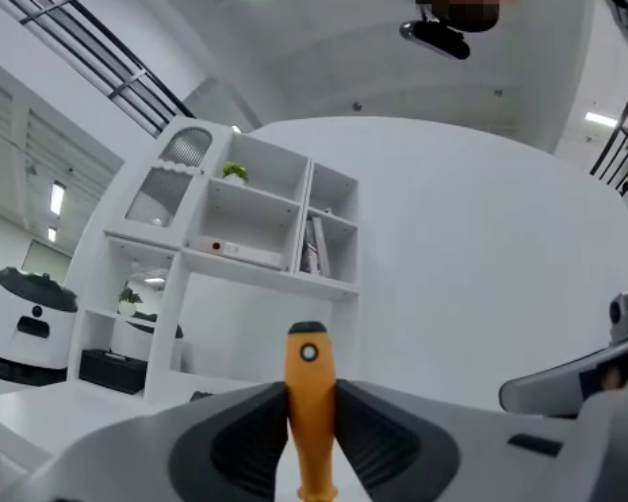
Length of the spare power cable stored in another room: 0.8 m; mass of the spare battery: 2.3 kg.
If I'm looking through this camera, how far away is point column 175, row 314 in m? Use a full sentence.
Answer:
Measured from the camera, point column 175, row 314 is 0.620 metres away.
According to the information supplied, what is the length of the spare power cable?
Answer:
The spare power cable is 0.8 m long.
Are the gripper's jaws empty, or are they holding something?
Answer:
The gripper's jaws are holding something.
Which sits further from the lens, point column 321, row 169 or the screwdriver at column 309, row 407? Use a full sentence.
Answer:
Looking at the screwdriver at column 309, row 407 and point column 321, row 169, the one further back is point column 321, row 169.
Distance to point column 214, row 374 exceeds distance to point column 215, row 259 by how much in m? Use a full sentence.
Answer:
Compared with point column 215, row 259, point column 214, row 374 is farther from the lens by 0.459 metres.
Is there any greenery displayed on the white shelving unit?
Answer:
Yes, there is greenery on the white shelving unit.
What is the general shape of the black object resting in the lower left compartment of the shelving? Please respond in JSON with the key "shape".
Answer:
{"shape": "rectangular"}
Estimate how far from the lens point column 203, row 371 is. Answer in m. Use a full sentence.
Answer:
Looking through the camera, point column 203, row 371 is about 1.130 metres away.
